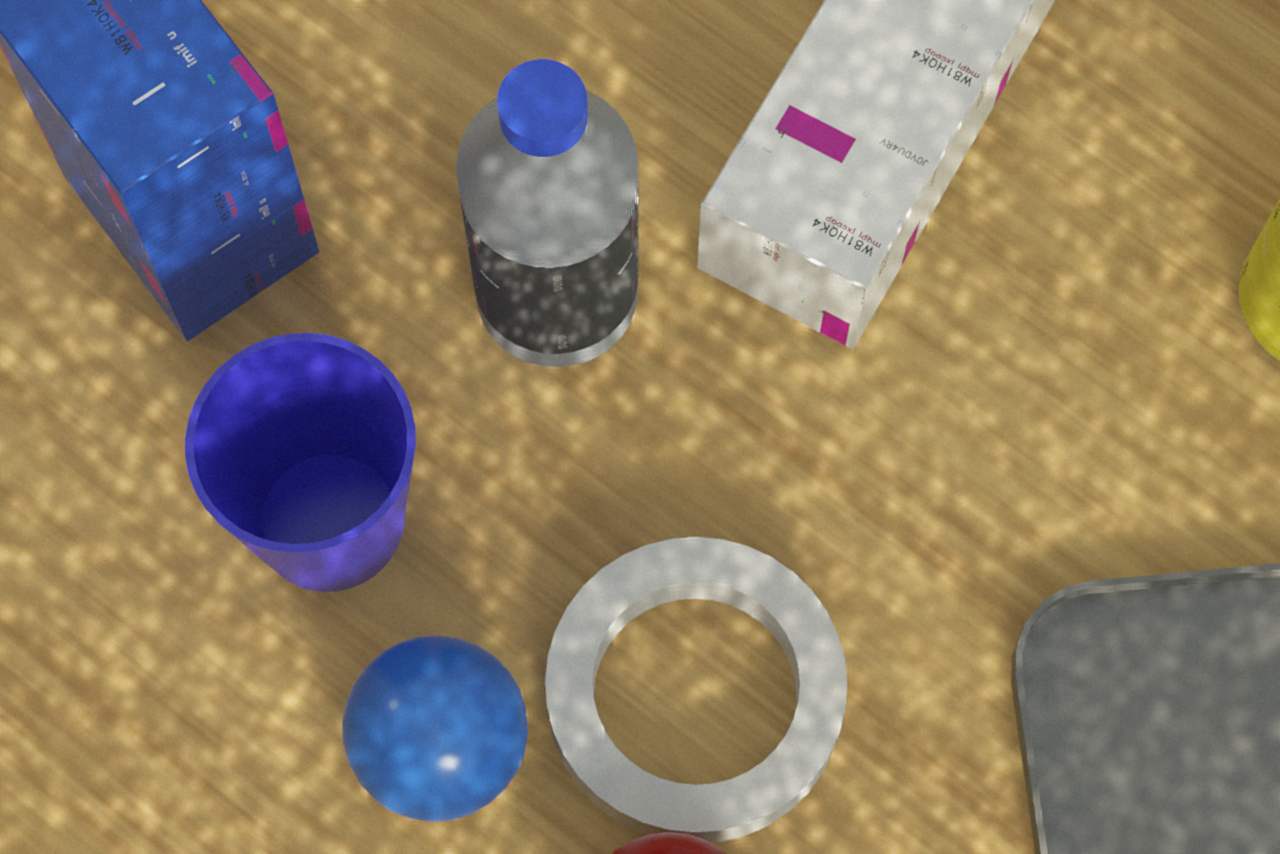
The camera's distance to the bottle seen at (x=551, y=216) comes out to 0.952m.
Judging by eye, the cup seen at (x=305, y=457) is 1.059m from the camera.
Between the bottle seen at (x=551, y=216) and the cup seen at (x=305, y=457), the distance is 0.167m.
The camera is separated from the box seen at (x=165, y=145) by 0.946m.
